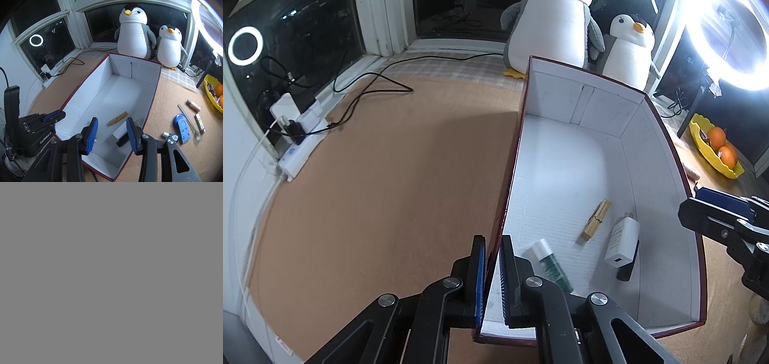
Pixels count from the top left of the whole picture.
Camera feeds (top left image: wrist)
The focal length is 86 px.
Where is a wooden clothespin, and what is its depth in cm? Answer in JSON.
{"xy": [118, 118], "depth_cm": 24.1}
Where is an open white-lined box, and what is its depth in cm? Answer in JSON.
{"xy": [105, 89], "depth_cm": 31.9}
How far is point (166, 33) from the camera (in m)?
0.22
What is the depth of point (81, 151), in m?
0.06
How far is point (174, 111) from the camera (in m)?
0.23
